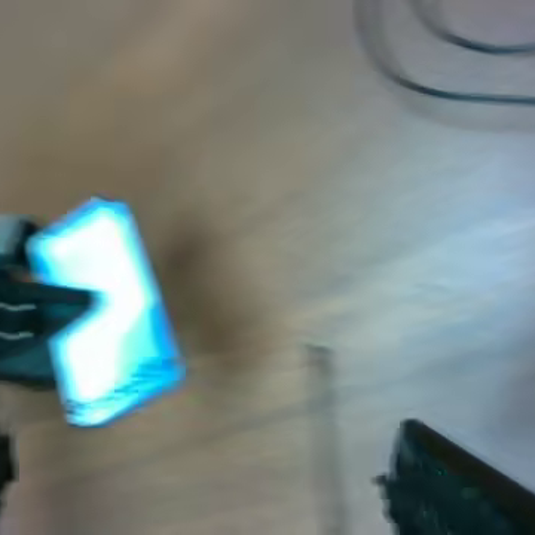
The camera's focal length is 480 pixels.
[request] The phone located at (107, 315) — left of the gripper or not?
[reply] Yes
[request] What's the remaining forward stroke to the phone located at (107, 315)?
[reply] 8.4 inches
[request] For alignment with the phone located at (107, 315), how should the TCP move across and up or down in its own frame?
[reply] Left by 2.7 inches; down by 3.8 inches
